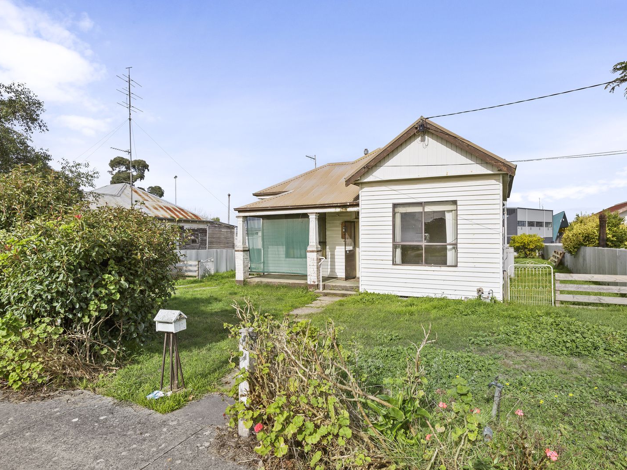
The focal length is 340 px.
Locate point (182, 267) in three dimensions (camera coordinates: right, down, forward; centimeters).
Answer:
(-615, 153, 1639)

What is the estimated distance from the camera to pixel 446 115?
378 inches

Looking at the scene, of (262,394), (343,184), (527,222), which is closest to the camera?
(262,394)

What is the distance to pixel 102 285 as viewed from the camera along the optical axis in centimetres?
464

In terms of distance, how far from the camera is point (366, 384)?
3.59 metres

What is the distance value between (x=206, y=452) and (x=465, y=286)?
7462 millimetres

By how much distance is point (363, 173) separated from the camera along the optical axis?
980cm

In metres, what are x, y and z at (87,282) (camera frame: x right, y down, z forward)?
(-2.90, 0.61, 4.55)

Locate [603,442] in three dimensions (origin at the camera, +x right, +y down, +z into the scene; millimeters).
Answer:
(2349, 1672, 2672)

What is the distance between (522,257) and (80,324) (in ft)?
87.3

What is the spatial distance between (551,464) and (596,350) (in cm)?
379

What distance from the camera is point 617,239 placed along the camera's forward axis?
15.1 m

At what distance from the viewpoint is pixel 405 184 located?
9.36 m

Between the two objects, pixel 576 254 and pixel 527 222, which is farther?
pixel 527 222

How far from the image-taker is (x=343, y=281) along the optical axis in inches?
456

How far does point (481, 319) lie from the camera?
6846mm

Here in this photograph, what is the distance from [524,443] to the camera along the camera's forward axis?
2.03 meters

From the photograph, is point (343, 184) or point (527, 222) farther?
point (527, 222)

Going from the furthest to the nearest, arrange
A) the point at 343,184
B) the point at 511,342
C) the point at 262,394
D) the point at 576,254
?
the point at 576,254 > the point at 343,184 > the point at 511,342 > the point at 262,394

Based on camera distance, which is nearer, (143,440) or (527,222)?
(143,440)

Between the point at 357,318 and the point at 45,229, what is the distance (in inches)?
216

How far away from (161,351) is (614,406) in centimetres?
572

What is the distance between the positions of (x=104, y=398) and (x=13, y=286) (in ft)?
5.89
